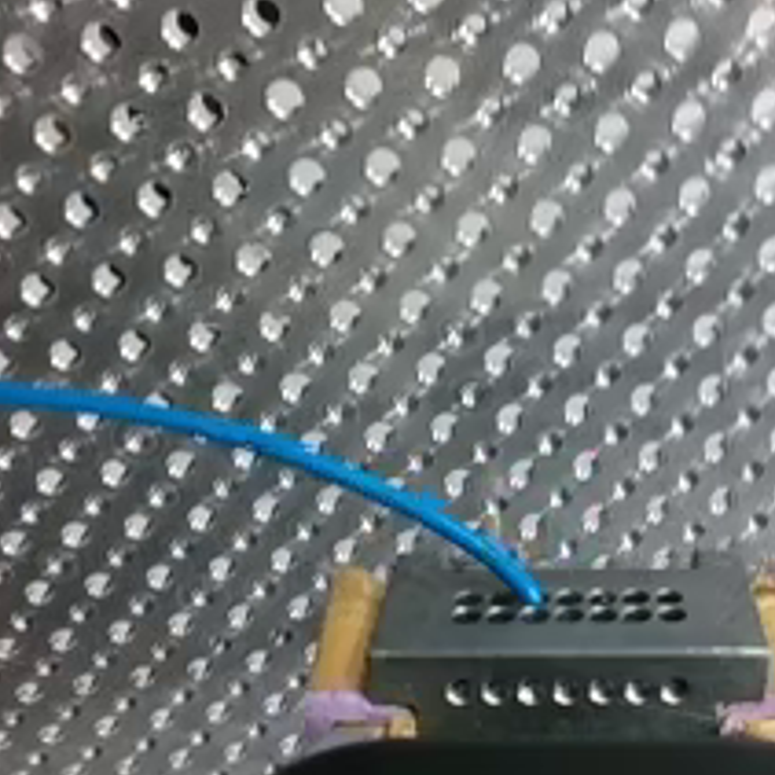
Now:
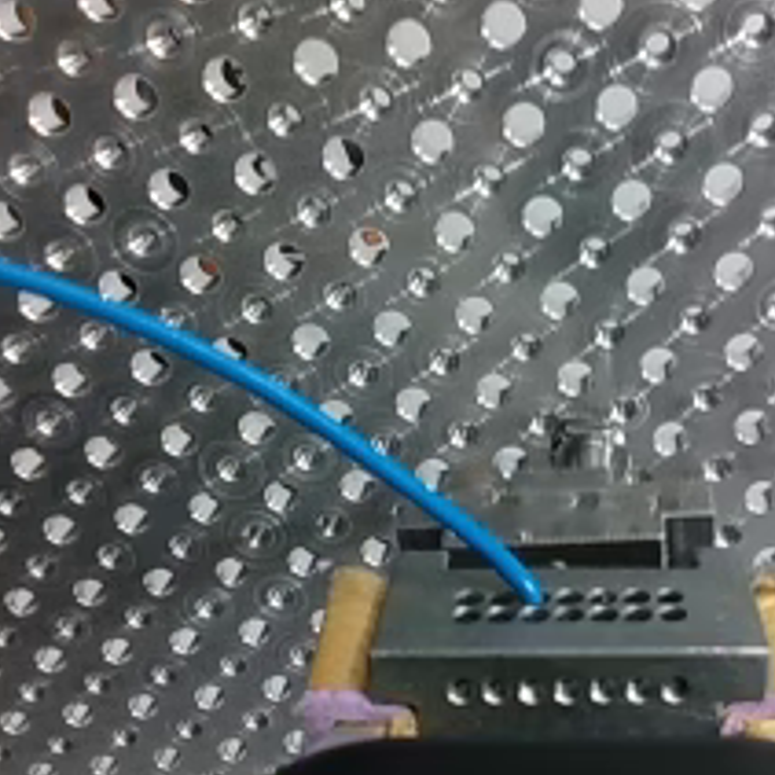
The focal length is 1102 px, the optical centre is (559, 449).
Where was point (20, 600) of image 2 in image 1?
[29, 689]
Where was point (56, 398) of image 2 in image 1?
[66, 547]
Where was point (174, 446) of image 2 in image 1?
[158, 579]
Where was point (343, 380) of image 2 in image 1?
[292, 536]
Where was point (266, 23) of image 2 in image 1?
[237, 300]
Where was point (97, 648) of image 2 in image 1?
[91, 724]
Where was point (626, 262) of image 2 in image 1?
[506, 458]
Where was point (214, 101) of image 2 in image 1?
[197, 348]
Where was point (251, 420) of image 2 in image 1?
[219, 562]
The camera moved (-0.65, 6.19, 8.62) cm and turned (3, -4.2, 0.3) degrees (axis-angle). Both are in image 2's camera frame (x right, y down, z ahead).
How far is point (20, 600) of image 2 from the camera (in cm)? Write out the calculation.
Same point in image 1: (29, 689)
Lens distortion: small
Without the rotation = (29, 689) rotated by (-3, 4.2, -0.3) degrees = (121, 744)
Parallax in y = 744 - 600 = 144 px
Pixels from centre = 744 - 449 = 295 px
Depth = (focal length · move down - pixels from centre · move ahead) / parallax = (1102 · 6.19 - 295 · 8.62) / 144 = (6821.38 - 2542.9) / 144 = 4278.48 / 144 = 29.7 cm
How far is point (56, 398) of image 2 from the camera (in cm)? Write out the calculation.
Same point in image 1: (66, 547)
Lens distortion: small
Without the rotation = (66, 547) rotated by (-3, 4.2, -0.3) degrees = (158, 604)
Parallax in y = 604 - 398 = 206 px
Pixels from centre = 604 - 449 = 155 px
Depth = (focal length · move down - pixels from centre · move ahead) / parallax = (1102 · 6.19 - 155 · 8.62) / 206 = (6821.38 - 1336.1) / 206 = 5485.28 / 206 = 26.6 cm
